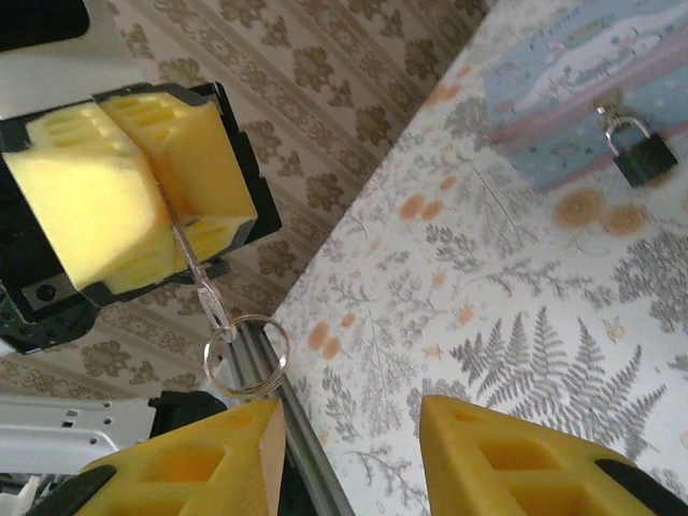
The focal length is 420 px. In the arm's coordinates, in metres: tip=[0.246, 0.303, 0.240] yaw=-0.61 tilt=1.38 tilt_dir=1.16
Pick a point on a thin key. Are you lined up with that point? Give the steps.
Thin key: pixel (194, 269)
Where the gripper would land if lowered straight down: below the picture
Gap right in the picture ≈ -0.014 m
Gap up in the picture ≈ 0.029 m
Picture right, in the arm's axes = (cos(yaw), sin(yaw)) = (cos(-0.61), sin(-0.61)) = (0.820, -0.573)
Picture up, in the arm's axes = (-sin(yaw), cos(yaw)) = (0.573, 0.820)
Move = gap right × picture right + gap up × picture up = -0.014 × (0.820, -0.573) + 0.029 × (0.573, 0.820) = (0.005, 0.032) m
Goal = tip + move = (0.246, 0.303) + (0.005, 0.032) = (0.251, 0.335) m
Length of the move = √(0.005² + 0.032²) = 0.032 m
Lined up (within 0.02 m)? 0.032 ≥ 0.02, so no
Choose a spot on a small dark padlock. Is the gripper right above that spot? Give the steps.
Small dark padlock: pixel (643, 156)
Where the gripper would land if lowered straight down: below the picture
Gap right in the picture ≈ 0.114 m
Gap up in the picture ≈ 0.227 m
Picture right, in the arm's axes = (cos(yaw), sin(yaw)) = (cos(-0.61), sin(-0.61)) = (0.820, -0.573)
Picture up, in the arm's axes = (-sin(yaw), cos(yaw)) = (0.573, 0.820)
Move = gap right × picture right + gap up × picture up = 0.114 × (0.820, -0.573) + 0.227 × (0.573, 0.820) = (0.224, 0.121) m
Goal = tip + move = (0.246, 0.303) + (0.224, 0.121) = (0.470, 0.424) m
Length of the move = √(0.224² + 0.121²) = 0.255 m
Lined up (within 0.02 m)? 0.255 ≥ 0.02, so no
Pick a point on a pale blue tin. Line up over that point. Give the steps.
Pale blue tin: pixel (581, 76)
Where the gripper would land if lowered straight down: below the picture
Gap right in the picture ≈ 0.117 m
Gap up in the picture ≈ 0.282 m
Picture right, in the arm's axes = (cos(yaw), sin(yaw)) = (cos(-0.61), sin(-0.61)) = (0.820, -0.573)
Picture up, in the arm's axes = (-sin(yaw), cos(yaw)) = (0.573, 0.820)
Move = gap right × picture right + gap up × picture up = 0.117 × (0.820, -0.573) + 0.282 × (0.573, 0.820) = (0.258, 0.164) m
Goal = tip + move = (0.246, 0.303) + (0.258, 0.164) = (0.504, 0.467) m
Length of the move = √(0.258² + 0.164²) = 0.306 m
Lined up to begin with (within 0.02 m)? 0.306 ≥ 0.02, so no
